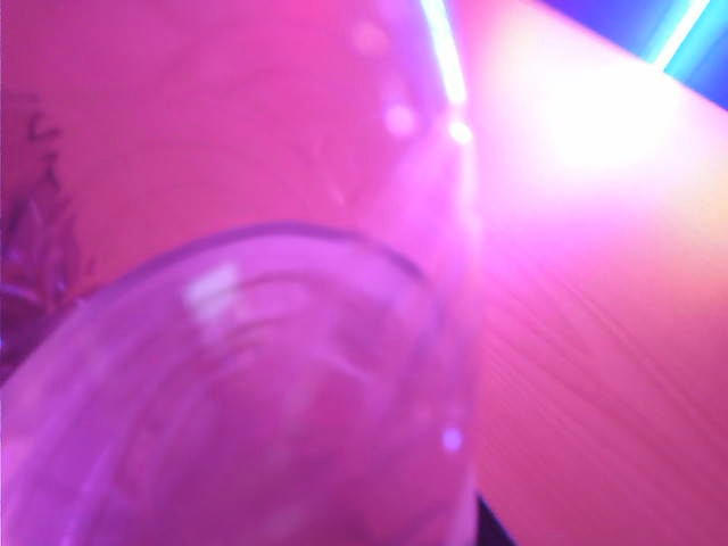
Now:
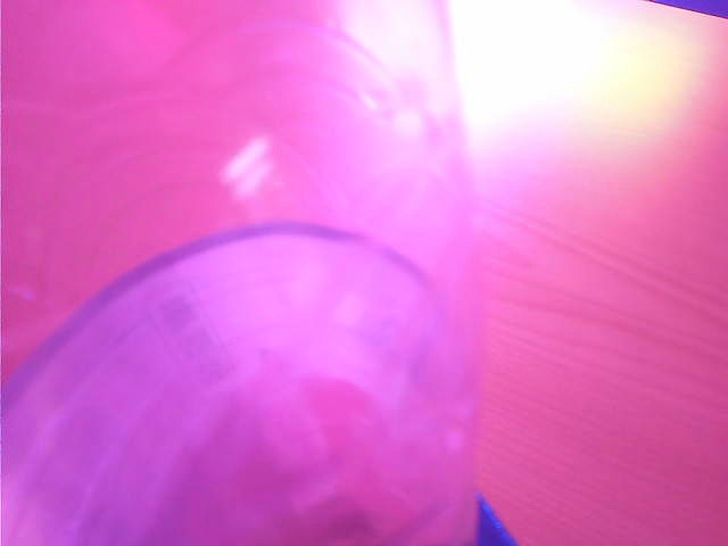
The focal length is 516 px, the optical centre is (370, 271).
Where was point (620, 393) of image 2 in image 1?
[628, 501]
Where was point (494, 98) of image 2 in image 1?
[607, 185]
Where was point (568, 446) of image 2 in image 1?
[563, 529]
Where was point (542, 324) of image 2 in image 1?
[578, 411]
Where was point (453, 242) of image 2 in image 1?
[522, 304]
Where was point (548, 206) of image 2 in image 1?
[623, 305]
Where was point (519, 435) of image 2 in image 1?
[522, 500]
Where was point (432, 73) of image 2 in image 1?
[558, 141]
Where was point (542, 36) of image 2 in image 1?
[673, 144]
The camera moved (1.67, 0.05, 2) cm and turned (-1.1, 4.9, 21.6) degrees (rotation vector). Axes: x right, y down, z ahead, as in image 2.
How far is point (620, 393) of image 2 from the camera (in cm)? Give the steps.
Same point in image 1: (628, 501)
Lens distortion: small
Corrected for the turn = (628, 501) rotated by (1.1, -4.9, -21.6) degrees = (635, 383)
Disparity in x = 635 − 620 = 15 px
Pixels from centre = 635 − 370 = 265 px
Depth = (focal length × move right − pixels from centre × move ahead) / disparity = (516 × 1.67 − 265 × 2) / 15 = (861.72 − 530) / 15 = 331.72 / 15 = 22.1 cm
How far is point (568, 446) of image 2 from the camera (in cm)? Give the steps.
Same point in image 1: (563, 529)
Lens distortion: small
Corrected for the turn = (563, 529) rotated by (1.1, -4.9, -21.6) degrees = (589, 431)
Disparity in x = 589 − 568 = 21 px
Pixels from centre = 589 − 370 = 219 px
Depth = (focal length × move right − pixels from centre × move ahead) / disparity = (516 × 1.67 − 219 × 2) / 21 = (861.72 − 438) / 21 = 423.72 / 21 = 20.2 cm
